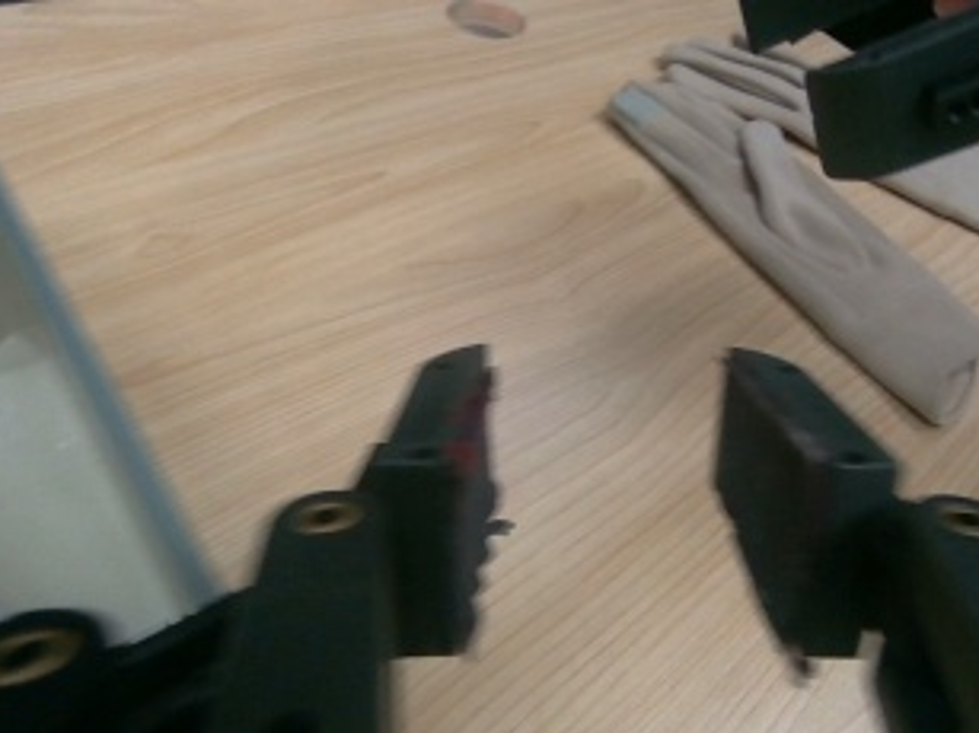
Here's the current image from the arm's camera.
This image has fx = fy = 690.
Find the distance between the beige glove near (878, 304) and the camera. Roughly 323 millimetres.
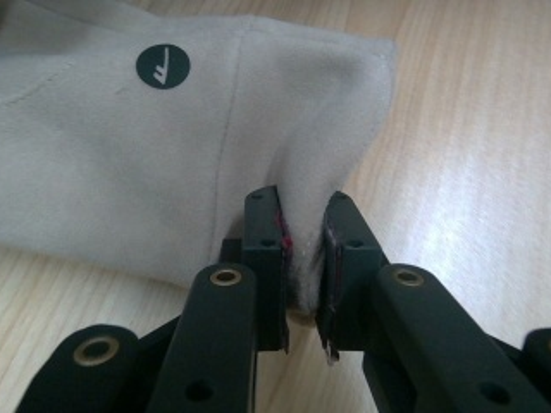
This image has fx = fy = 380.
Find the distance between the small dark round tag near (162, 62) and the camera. Roughly 137 millimetres.
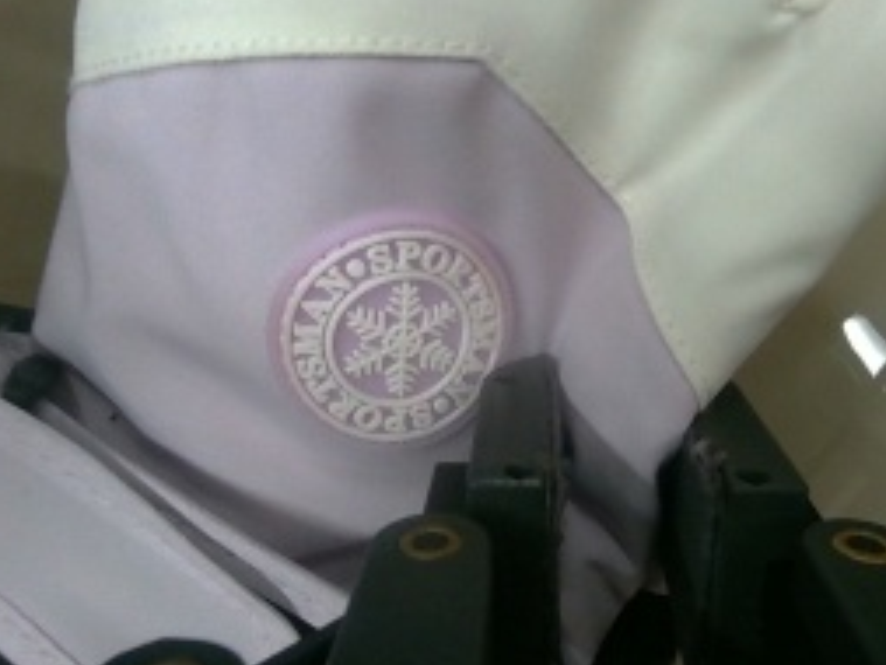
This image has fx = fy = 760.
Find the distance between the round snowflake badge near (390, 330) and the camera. Roughly 83 millimetres.
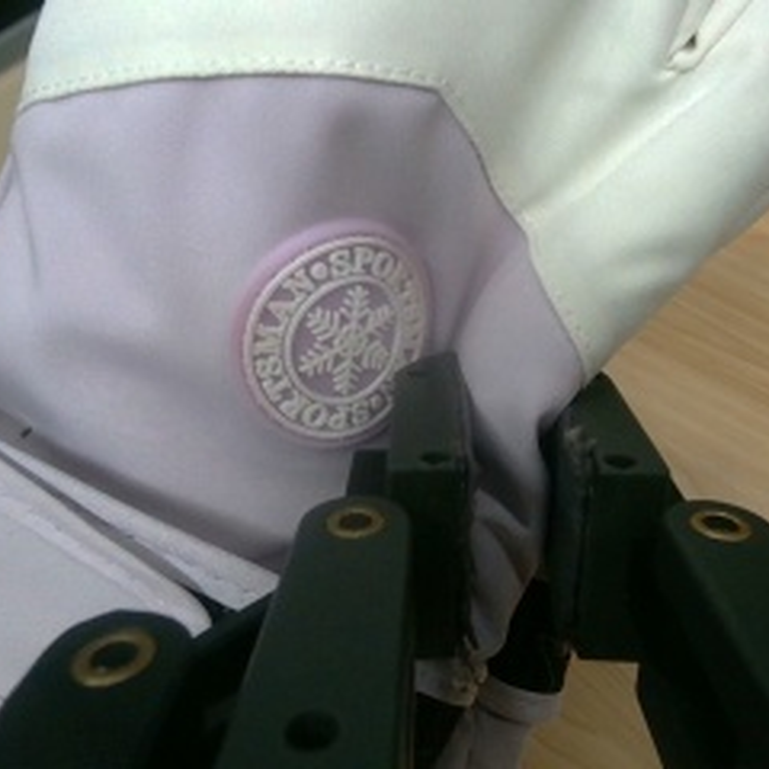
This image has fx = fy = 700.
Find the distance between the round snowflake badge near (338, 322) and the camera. Roughly 86 millimetres.
